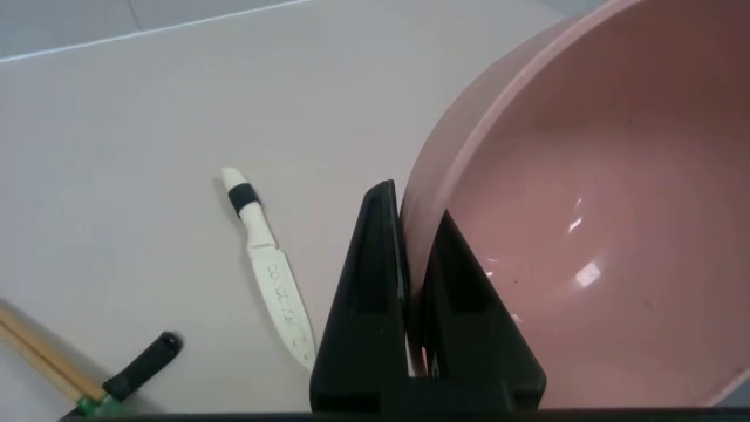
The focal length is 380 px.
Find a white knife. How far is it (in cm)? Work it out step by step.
Position in the image: (267, 272)
Opposite edges: (253, 273), (287, 261)
Span in the image = sqrt((287 - 253)^2 + (273 - 261)^2) = 36 px
Real span: about 2.7 cm
Distance from the camera = focal length * real span / span in the image = 380 * 2.7 / 36 = 28.5 cm
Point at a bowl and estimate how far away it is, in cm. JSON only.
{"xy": [587, 199], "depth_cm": 14.7}
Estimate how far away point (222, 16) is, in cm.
55.5
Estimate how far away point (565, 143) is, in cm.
13.6
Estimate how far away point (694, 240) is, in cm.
14.0
